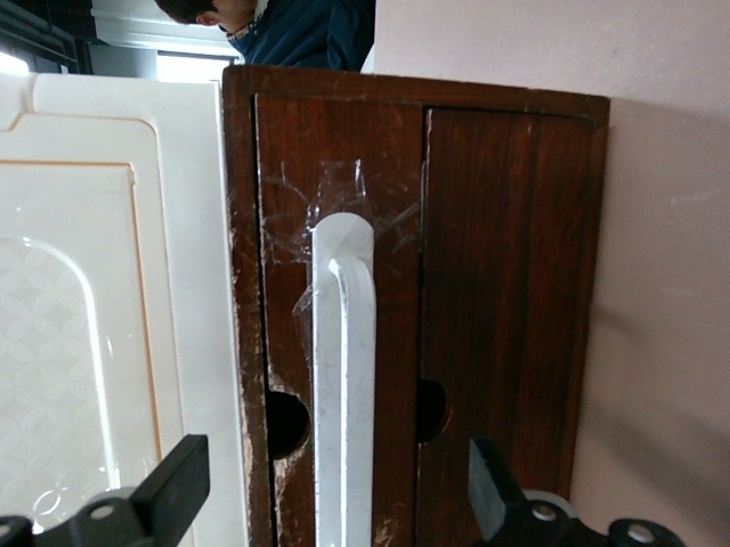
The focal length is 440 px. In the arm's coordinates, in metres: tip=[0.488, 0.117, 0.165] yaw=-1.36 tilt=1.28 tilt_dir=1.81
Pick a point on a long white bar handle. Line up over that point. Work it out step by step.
Long white bar handle: pixel (343, 287)
Spot straight below the gripper: (690, 364)
Offset right in the picture: about -0.037 m
Offset up in the picture: about 0.044 m
Picture right, in the arm's axes = (cos(yaw), sin(yaw)) = (cos(-1.36), sin(-1.36)) = (0.209, -0.978)
Picture up, in the arm's axes = (-sin(yaw), cos(yaw)) = (0.978, 0.209)
Move = offset right * picture right + offset up * picture up = -0.037 * (0.209, -0.978) + 0.044 * (0.978, 0.209) = (0.035, 0.045) m
Target = tip + move = (0.488, 0.117) + (0.035, 0.045) = (0.523, 0.162) m
Length of the move = sqrt(0.035^2 + 0.045^2) = 0.057 m
Lined up to begin with (within 0.02 m)? 0.057 >= 0.02, so no
